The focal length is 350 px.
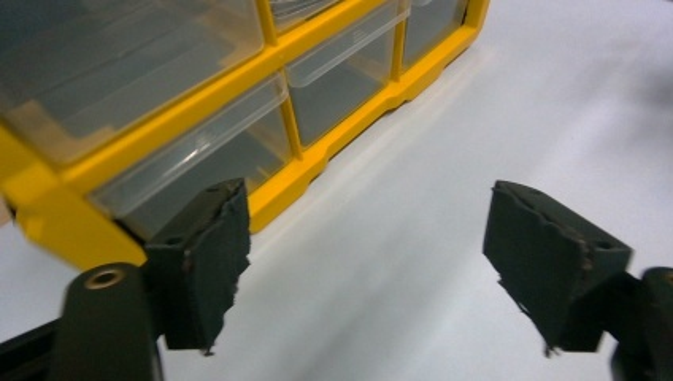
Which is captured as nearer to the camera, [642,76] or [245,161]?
[245,161]

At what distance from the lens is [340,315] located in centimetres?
22.1

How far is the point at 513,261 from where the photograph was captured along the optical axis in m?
0.087

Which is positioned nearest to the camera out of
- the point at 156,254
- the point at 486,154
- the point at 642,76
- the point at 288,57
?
the point at 156,254

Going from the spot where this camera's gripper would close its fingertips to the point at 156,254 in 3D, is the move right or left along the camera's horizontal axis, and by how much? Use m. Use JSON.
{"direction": "left", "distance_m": 0.044}

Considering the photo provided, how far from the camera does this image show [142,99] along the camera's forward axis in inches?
6.07

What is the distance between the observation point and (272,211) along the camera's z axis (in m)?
0.258

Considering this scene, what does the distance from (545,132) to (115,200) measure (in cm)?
32.4

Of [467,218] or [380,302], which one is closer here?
[380,302]

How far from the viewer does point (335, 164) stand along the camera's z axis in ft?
0.964

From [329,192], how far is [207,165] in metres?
0.102

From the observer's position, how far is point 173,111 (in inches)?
6.47

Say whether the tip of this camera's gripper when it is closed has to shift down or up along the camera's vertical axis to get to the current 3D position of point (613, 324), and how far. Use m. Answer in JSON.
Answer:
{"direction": "down", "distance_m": 0.019}

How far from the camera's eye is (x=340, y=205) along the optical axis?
0.884ft

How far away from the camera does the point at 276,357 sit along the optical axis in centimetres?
20.9

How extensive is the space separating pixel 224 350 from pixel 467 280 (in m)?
0.163

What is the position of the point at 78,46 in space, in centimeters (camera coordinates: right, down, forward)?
(-9.8, -5.4, 12.9)

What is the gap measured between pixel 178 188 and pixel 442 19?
27.4cm

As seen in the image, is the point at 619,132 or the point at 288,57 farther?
the point at 619,132

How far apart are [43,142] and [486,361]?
0.802 ft

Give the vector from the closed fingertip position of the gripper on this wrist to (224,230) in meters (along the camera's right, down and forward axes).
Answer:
(-0.036, 0.002, -0.031)

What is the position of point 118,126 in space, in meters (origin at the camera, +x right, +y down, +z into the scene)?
(-0.097, -0.029, 0.152)

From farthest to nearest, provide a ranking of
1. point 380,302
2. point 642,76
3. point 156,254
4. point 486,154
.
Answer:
point 642,76, point 486,154, point 380,302, point 156,254

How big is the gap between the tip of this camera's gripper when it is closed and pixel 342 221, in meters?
0.149

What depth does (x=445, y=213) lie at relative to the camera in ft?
0.853

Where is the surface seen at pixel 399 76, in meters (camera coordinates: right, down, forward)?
(0.056, -0.102, 0.308)

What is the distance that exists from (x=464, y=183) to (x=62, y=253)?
258mm
